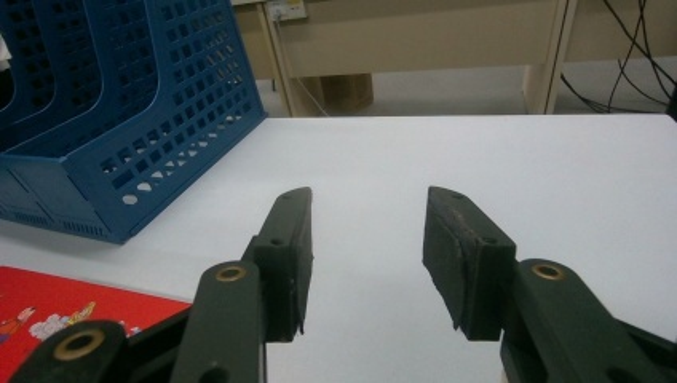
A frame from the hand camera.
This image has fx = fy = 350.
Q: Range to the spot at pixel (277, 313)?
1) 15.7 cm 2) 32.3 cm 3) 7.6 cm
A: 3)
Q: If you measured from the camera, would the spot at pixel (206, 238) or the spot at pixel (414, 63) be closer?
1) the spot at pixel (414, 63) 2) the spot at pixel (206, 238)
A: 2)
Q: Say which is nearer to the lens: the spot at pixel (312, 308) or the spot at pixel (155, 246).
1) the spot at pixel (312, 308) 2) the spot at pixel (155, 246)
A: 1)
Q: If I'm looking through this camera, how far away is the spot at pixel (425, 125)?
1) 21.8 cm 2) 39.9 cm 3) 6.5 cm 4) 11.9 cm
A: 2)
